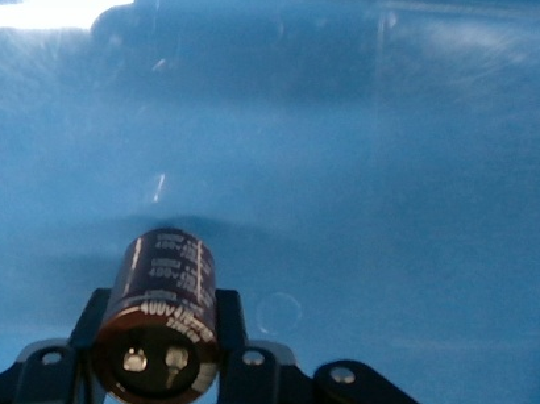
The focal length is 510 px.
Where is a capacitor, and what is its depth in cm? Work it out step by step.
Pixel: (161, 319)
Edges: (108, 300), (218, 340)
Size in pixels = sqrt((218 - 108)^2 + (340 - 300)^2) = 117 px
True size: about 2.9 cm
Depth = focal length * true size / size in pixels = 510 * 2.9 / 117 = 12.6 cm
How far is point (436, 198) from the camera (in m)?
0.171
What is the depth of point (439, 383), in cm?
18.7
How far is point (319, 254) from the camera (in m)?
0.175
